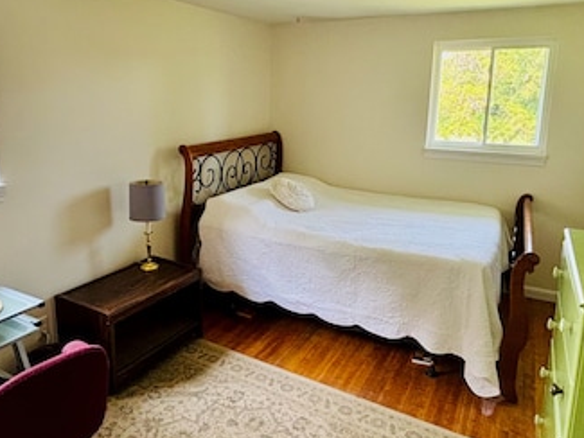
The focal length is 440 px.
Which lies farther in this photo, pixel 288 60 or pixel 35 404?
pixel 288 60

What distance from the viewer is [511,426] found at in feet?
8.02

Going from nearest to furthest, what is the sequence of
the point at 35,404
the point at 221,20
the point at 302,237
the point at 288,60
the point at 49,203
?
the point at 35,404 → the point at 49,203 → the point at 302,237 → the point at 221,20 → the point at 288,60

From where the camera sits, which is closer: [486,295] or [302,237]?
[486,295]

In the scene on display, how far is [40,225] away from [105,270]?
58 centimetres

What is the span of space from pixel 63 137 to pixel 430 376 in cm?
264

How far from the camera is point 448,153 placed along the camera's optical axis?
13.0 feet

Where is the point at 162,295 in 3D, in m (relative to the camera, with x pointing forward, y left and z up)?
(2.73, 0.82, -0.46)

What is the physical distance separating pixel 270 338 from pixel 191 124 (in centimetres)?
177

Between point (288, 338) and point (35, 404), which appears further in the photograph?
point (288, 338)

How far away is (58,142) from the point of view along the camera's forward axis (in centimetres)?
249

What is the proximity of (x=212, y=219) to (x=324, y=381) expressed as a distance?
138 centimetres

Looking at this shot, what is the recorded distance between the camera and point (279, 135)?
455 centimetres

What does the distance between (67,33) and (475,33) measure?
3115 millimetres

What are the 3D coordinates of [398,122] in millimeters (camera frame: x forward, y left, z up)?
(4075, -952, 905)

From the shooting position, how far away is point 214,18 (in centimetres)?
357

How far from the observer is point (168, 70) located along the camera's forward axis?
3172 mm

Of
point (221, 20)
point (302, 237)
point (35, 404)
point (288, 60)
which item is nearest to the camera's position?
point (35, 404)

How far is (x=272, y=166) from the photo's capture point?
4.55 metres

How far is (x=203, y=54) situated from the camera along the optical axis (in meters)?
3.51

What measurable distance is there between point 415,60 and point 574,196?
1.68m

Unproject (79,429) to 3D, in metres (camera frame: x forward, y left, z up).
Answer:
(1.51, 0.73, -0.71)

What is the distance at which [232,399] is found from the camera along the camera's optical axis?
2519 mm
